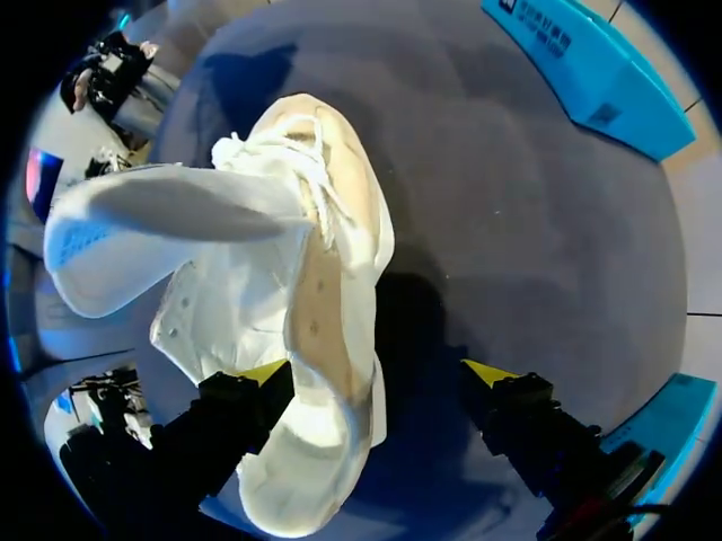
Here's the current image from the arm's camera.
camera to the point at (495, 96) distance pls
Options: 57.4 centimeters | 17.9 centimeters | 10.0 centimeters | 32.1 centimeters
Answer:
17.9 centimeters
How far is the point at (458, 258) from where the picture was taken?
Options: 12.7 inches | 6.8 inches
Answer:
6.8 inches
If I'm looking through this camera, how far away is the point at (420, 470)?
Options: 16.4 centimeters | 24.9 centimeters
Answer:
16.4 centimeters
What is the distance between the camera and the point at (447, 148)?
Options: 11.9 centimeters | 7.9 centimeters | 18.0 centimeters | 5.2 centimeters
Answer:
18.0 centimeters
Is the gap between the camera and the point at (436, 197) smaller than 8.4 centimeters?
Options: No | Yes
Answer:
No
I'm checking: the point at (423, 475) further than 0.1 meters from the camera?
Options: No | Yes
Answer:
Yes
